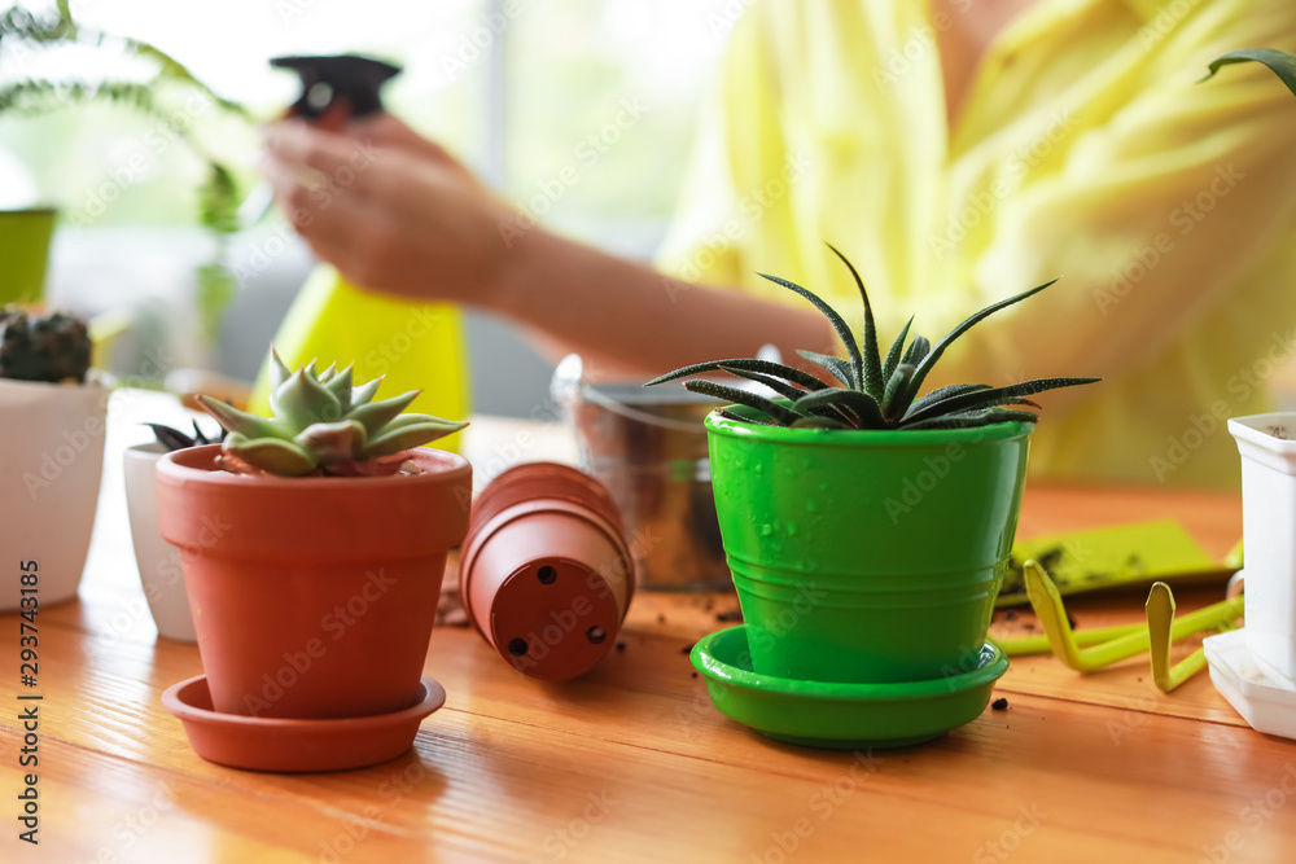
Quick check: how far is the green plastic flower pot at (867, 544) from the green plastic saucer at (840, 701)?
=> 5.1 centimeters
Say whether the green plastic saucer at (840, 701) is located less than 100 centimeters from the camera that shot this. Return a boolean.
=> True
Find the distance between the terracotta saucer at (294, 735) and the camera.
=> 53.0 centimeters
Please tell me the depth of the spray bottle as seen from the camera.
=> 97.2 centimeters
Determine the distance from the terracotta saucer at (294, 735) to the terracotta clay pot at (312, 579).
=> 4.9 centimeters
